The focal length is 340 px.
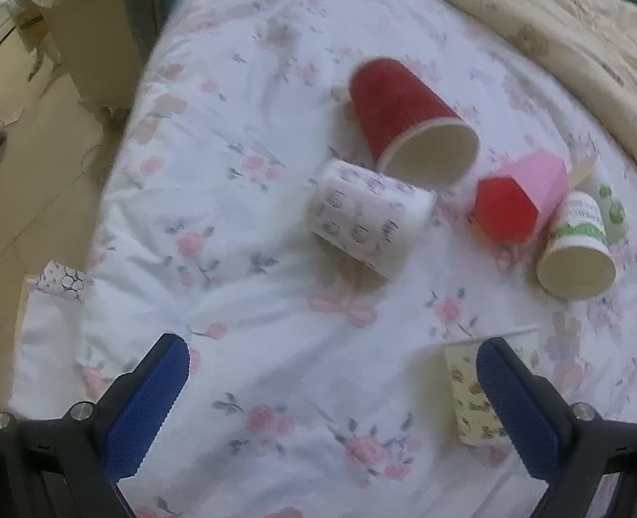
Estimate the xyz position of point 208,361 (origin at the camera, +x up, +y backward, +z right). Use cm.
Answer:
(-6.6, -20.3, -7.0)

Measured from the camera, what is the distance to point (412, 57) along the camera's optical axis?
0.366m

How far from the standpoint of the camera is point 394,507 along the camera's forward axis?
0.563 feet

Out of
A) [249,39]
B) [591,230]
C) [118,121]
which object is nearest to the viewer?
[591,230]

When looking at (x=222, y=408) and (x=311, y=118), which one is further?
(x=311, y=118)

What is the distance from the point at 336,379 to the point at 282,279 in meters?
0.078

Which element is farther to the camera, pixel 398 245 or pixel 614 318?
pixel 614 318

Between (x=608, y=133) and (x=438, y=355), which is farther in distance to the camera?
(x=608, y=133)

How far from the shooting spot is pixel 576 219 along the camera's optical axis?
0.746 feet

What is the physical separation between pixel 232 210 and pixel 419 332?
0.165 metres

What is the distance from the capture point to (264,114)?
0.296m

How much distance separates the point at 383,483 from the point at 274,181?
236mm

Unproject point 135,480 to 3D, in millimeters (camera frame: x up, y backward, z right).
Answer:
(-131, -147, -108)

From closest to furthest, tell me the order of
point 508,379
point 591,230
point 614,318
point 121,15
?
point 508,379 → point 591,230 → point 614,318 → point 121,15

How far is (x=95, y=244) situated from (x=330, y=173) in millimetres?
188

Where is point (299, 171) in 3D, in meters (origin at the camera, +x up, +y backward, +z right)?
(0.072, -0.274, -0.016)

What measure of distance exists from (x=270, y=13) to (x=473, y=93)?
28.5 cm

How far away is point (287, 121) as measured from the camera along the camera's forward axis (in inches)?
11.65

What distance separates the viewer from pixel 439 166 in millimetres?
253

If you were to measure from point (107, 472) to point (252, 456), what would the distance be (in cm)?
14.7

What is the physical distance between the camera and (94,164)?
2.635 ft

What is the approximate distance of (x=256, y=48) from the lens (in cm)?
33.0

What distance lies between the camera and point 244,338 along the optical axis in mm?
216
